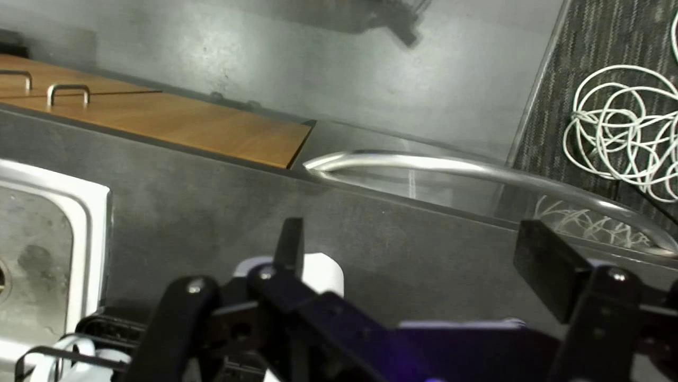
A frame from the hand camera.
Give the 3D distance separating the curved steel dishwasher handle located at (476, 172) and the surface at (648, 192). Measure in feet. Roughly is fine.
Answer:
4 feet
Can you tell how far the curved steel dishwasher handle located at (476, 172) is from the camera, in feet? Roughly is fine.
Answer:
2 feet
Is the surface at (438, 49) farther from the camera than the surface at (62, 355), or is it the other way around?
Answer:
the surface at (438, 49)
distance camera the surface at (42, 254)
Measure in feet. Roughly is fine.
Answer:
2 feet
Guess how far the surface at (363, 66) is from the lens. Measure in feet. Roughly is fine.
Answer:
4 feet
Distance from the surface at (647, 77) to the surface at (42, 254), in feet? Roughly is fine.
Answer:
5 feet
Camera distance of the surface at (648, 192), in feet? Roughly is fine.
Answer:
4 feet
